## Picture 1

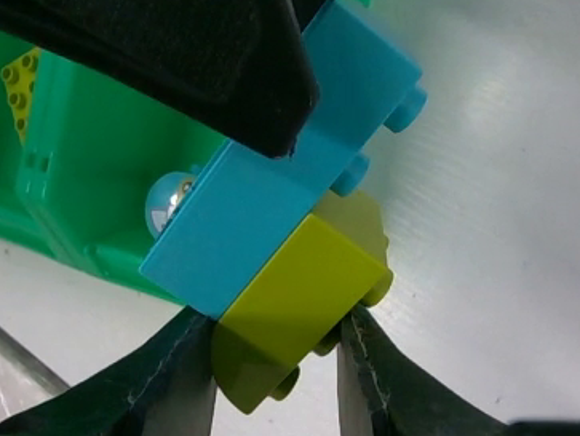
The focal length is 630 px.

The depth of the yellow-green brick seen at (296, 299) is 4.9 inches.
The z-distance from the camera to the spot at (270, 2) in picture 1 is 3.3 inches.
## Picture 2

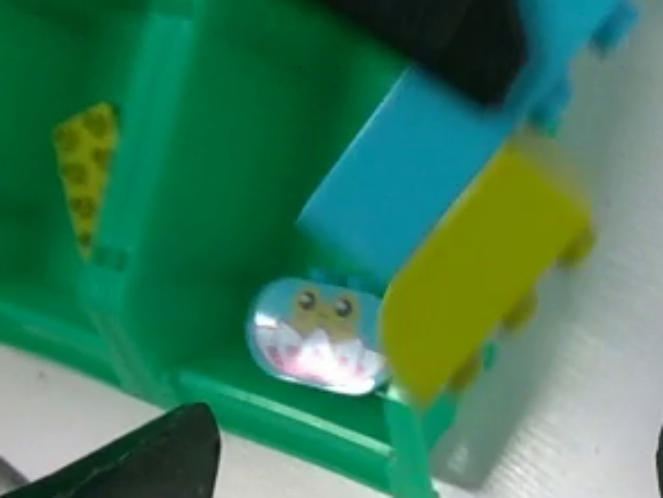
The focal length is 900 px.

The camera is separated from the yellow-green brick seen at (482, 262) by 5.7 inches.
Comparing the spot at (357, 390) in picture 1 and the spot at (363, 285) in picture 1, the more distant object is the spot at (363, 285) in picture 1.
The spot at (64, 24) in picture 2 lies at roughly 16.6 inches from the camera.
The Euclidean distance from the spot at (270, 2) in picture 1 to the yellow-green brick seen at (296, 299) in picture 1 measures 2.3 inches.
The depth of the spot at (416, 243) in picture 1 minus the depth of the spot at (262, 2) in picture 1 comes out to 8.3 inches.
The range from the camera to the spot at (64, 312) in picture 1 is 15.0 inches.
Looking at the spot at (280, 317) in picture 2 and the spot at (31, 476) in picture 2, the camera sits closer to the spot at (280, 317) in picture 2.
